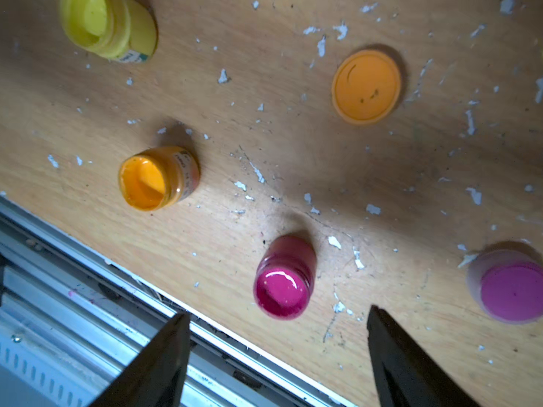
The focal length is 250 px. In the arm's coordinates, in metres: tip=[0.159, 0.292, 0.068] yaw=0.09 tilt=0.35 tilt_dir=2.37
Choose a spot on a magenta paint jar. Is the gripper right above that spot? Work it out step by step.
Magenta paint jar: at (284, 280)
Where the gripper would land: (290, 274)
Error right in the image: about -0.002 m
Error up in the image: about -0.004 m
Image right, in the arm's axes = (cos(yaw), sin(yaw)) = (cos(0.09), sin(0.09)) = (0.996, 0.090)
Image up, in the arm's axes = (-sin(yaw), cos(yaw)) = (-0.090, 0.996)
Move = error right * image right + error up * image up = -0.002 * (0.996, 0.090) + (-0.004) * (-0.090, 0.996) = (-0.002, -0.004) m
New position = tip + move = (0.159, 0.292) + (-0.002, -0.004) = (0.157, 0.288) m
Distance to move = sqrt((-0.002)^2 + (-0.004)^2) = 0.004 m
Lined up (within 0.02 m)? 0.004 < 0.02, so yes
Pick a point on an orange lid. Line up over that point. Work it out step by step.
Orange lid: at (368, 77)
Where the gripper would land: (290, 274)
Error right in the image: about 0.033 m
Error up in the image: about 0.092 m
Image right, in the arm's axes = (cos(yaw), sin(yaw)) = (cos(0.09), sin(0.09)) = (0.996, 0.090)
Image up, in the arm's axes = (-sin(yaw), cos(yaw)) = (-0.090, 0.996)
Move = error right * image right + error up * image up = 0.033 * (0.996, 0.090) + 0.092 * (-0.090, 0.996) = (0.025, 0.095) m
New position = tip + move = (0.159, 0.292) + (0.025, 0.095) = (0.184, 0.387) m
Distance to move = sqrt(0.025^2 + 0.095^2) = 0.098 m
Lined up before moving (within 0.02 m)? 0.098 >= 0.02, so no
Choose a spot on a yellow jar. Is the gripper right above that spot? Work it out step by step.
Yellow jar: at (159, 175)
Where the gripper would land: (290, 274)
Error right in the image: about -0.072 m
Error up in the image: about 0.046 m
Image right, in the arm's axes = (cos(yaw), sin(yaw)) = (cos(0.09), sin(0.09)) = (0.996, 0.090)
Image up, in the arm's axes = (-sin(yaw), cos(yaw)) = (-0.090, 0.996)
Move = error right * image right + error up * image up = -0.072 * (0.996, 0.090) + 0.046 * (-0.090, 0.996) = (-0.076, 0.039) m
New position = tip + move = (0.159, 0.292) + (-0.076, 0.039) = (0.083, 0.331) m
Distance to move = sqrt((-0.076)^2 + 0.039^2) = 0.085 m
Lined up (within 0.02 m)? 0.085 >= 0.02, so no
